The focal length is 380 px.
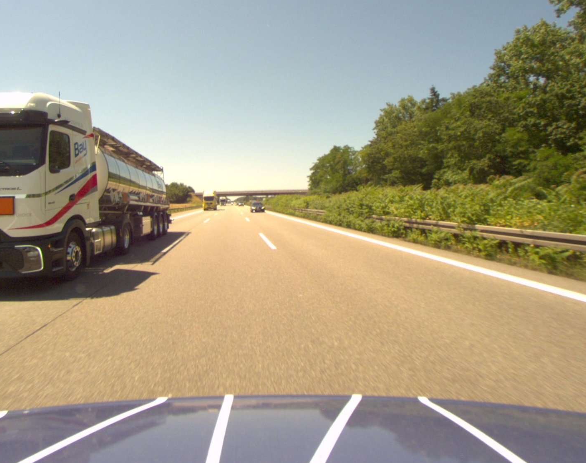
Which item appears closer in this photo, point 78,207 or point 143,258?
point 78,207

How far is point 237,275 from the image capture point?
8.48 metres

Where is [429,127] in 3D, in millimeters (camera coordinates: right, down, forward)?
(20255, -16182, 61911)

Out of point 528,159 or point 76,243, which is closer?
point 76,243

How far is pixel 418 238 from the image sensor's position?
1387 cm

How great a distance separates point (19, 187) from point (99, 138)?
164 inches

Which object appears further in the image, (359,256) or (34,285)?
(359,256)

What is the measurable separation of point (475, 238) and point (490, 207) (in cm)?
108

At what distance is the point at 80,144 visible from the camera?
24.3ft

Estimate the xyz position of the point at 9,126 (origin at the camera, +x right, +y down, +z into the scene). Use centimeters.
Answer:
(-503, -185, 581)

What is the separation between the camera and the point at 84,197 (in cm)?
762

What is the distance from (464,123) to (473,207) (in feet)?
140

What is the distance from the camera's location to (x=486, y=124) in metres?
46.7

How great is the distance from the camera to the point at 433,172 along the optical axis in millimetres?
63979

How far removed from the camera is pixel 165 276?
8.27 metres

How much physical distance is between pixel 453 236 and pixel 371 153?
229 feet

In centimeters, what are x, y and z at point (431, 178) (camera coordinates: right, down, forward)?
(2166, -887, 6627)

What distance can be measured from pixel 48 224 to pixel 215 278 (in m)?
3.48

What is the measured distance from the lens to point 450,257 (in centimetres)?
1107

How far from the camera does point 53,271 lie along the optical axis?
20.8 feet

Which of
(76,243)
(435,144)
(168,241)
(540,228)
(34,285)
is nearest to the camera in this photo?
(34,285)

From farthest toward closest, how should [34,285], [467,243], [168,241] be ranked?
[168,241], [467,243], [34,285]

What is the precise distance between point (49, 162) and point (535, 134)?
50029mm
